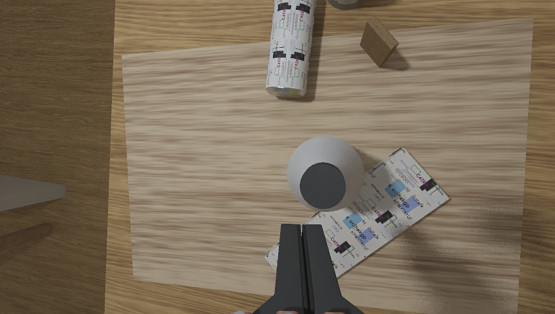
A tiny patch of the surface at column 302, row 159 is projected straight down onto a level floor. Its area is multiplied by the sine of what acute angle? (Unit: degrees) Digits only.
28
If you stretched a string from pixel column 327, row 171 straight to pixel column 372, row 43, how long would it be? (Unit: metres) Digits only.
0.21
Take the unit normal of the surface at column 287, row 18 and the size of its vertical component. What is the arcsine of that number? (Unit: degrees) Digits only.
86
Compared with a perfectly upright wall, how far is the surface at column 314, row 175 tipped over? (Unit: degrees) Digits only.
90
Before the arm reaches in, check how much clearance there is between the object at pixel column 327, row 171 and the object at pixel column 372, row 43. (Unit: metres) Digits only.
0.11
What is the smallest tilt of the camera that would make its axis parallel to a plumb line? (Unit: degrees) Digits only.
12
